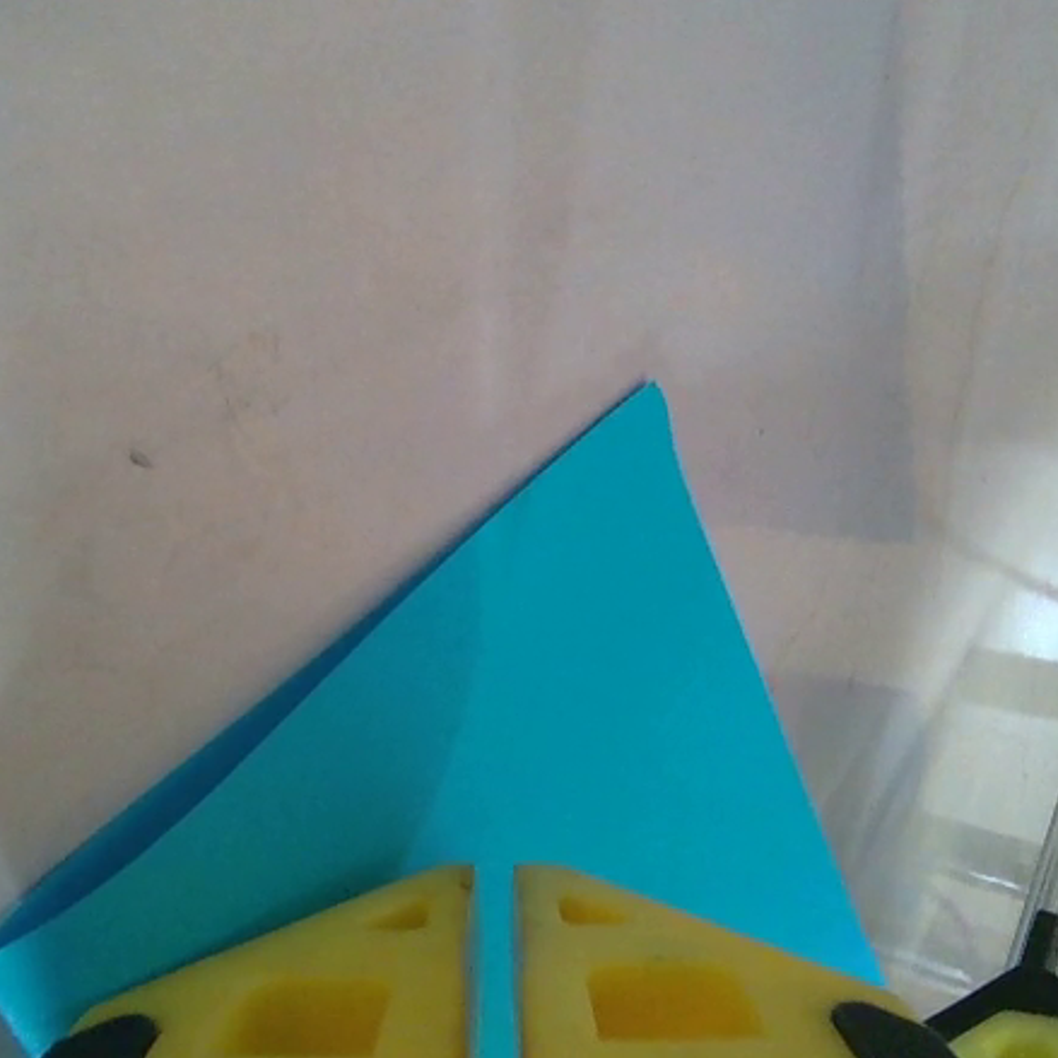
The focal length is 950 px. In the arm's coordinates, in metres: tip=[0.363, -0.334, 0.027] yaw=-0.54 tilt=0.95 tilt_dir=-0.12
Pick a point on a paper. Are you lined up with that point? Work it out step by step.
Paper: pixel (574, 685)
Spot straight below the gripper: (423, 887)
Offset right in the picture: about 0.026 m
Offset up in the picture: about 0.017 m
Picture right, in the arm's axes = (cos(yaw), sin(yaw)) = (cos(-0.54), sin(-0.54)) = (0.858, -0.514)
Picture up, in the arm's axes = (-sin(yaw), cos(yaw)) = (0.514, 0.858)
Move = offset right * picture right + offset up * picture up = 0.026 * (0.858, -0.514) + 0.017 * (0.514, 0.858) = (0.031, 0.001) m
Goal = tip + move = (0.363, -0.334) + (0.031, 0.001) = (0.394, -0.333) m
Distance to move = sqrt(0.031^2 + 0.001^2) = 0.031 m
Lined up (within 0.02 m)? 0.031 >= 0.02, so no
